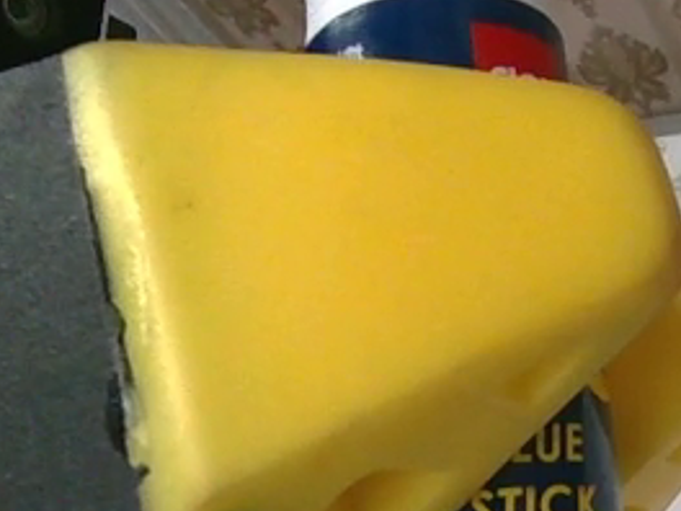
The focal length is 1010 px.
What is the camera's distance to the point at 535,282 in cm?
6.3

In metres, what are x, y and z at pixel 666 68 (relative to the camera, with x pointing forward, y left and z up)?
(0.648, -0.210, 0.120)

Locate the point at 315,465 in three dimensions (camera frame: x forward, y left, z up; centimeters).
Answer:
(5.8, 0.1, -1.2)

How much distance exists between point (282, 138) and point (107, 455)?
0.89 inches

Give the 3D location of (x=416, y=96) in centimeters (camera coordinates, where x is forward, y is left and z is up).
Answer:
(6.9, -0.5, 1.0)

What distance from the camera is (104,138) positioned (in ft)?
0.219

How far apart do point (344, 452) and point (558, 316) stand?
16 mm

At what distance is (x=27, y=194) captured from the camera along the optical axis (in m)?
0.070

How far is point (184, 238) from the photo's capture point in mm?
63

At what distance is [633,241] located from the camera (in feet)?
0.212

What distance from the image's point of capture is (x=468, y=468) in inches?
2.68

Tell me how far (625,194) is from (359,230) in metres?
0.018

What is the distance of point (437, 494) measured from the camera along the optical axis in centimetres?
6.9

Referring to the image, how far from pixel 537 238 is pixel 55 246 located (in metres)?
0.030

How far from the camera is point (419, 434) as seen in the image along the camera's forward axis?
0.061 metres

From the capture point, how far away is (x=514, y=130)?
6.8cm
